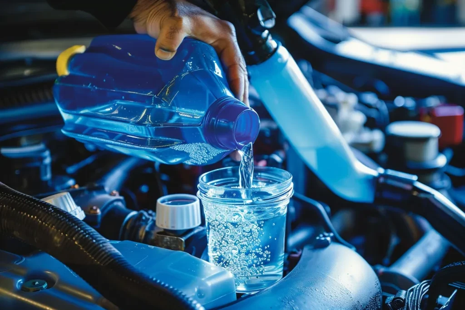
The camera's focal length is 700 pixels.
Q1. Estimate the camera's range to the white cylindrical cap @ x=178, y=212. Tell me briefly.
A1. The z-distance from the camera to the white cylindrical cap @ x=178, y=212 is 81.0 centimeters.

Q2. From this photo, how wide is the blue plastic jug? Tell me briefly.
A2. Edge to edge, the blue plastic jug spans 15.5 centimeters.

Q3. How wide is the clear glass jar, so I know how far to open the claw? Tell me briefly.
A3. The width across the clear glass jar works out to 8.9 centimeters.

Q4. What does the white cylindrical cap @ x=178, y=212 measure across? Tell me briefly.
A4. The real width of the white cylindrical cap @ x=178, y=212 is roughly 5.1 centimeters.

Q5. how long is the thing, the clear glass jar
Tell me briefly.
A5. End to end, the clear glass jar spans about 14.1 centimeters.

